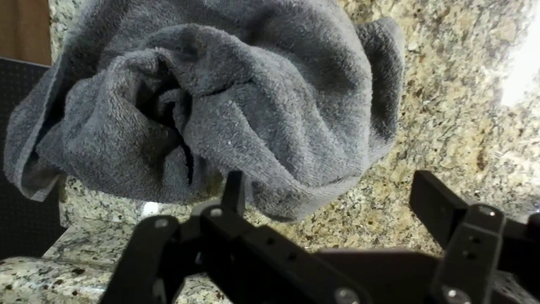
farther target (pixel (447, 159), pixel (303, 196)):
Pixel (447, 159).
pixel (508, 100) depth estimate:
0.363 meters.
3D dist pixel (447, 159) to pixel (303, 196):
0.261 meters.
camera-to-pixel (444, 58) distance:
0.342 meters.
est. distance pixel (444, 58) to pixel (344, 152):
0.205 meters.
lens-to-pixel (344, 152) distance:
0.230 meters.
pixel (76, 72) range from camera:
0.313 meters.
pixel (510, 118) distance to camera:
0.371 meters.
